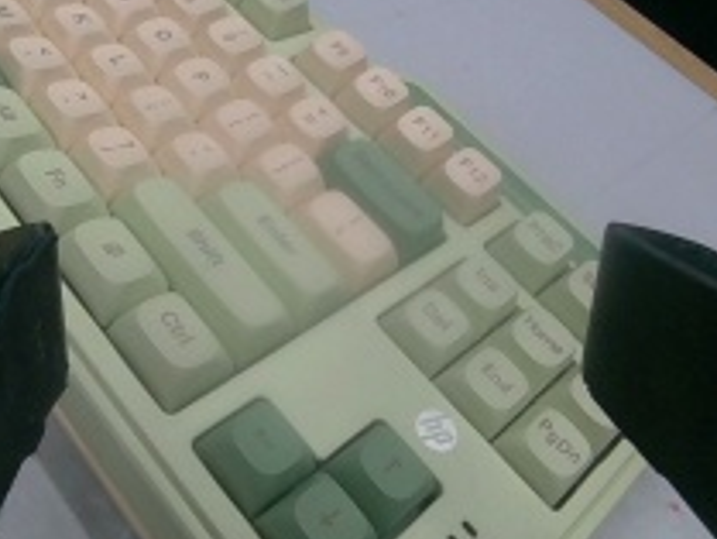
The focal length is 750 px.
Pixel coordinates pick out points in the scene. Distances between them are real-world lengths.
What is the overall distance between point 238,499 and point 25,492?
0.045 meters

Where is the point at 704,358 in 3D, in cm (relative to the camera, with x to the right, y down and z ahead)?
(3.6, 0.9, 8.4)

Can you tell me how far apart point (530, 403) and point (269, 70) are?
115 millimetres

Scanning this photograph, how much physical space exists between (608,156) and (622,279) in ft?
0.836

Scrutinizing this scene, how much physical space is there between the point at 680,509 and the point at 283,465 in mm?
135

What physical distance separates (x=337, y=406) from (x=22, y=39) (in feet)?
0.409

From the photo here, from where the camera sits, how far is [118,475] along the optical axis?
0.477 ft

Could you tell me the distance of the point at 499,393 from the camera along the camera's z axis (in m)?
0.176

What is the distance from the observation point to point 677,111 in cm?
39.2

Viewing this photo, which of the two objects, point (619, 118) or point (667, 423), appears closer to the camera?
point (667, 423)

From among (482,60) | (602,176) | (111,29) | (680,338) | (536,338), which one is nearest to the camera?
(680,338)

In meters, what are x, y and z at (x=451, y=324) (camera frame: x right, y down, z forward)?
(0.021, 0.013, 0.183)

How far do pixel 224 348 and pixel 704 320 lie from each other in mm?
100

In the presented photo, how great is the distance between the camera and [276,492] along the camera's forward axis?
0.469 feet

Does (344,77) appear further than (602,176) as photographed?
No

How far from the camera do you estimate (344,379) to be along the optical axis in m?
0.169

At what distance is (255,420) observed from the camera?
5.90 inches

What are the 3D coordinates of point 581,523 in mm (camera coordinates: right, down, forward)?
(48, 55, 171)

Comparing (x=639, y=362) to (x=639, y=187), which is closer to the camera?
(x=639, y=362)

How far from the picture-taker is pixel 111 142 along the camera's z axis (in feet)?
0.573

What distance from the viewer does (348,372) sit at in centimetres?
17.0

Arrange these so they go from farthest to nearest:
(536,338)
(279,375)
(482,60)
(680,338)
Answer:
(482,60), (536,338), (279,375), (680,338)

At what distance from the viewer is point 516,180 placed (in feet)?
0.771
